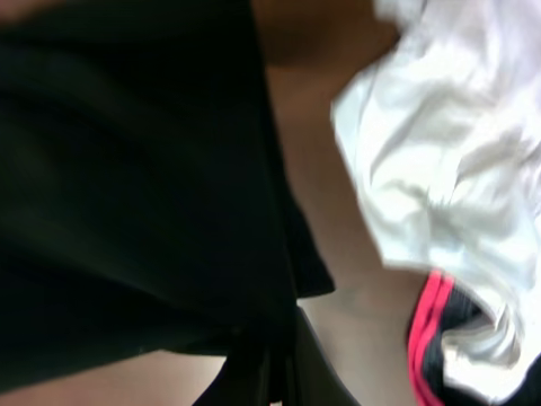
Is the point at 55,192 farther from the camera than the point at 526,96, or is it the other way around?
The point at 55,192.
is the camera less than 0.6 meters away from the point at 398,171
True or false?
True.
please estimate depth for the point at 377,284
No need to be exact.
0.38 meters.
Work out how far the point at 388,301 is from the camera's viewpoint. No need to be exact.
0.39 meters.
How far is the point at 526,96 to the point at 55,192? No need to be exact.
0.45 meters.
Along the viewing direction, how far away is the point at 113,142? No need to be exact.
0.37 meters.
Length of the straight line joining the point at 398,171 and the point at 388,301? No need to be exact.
0.14 meters.
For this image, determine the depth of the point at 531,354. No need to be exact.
0.32 meters.
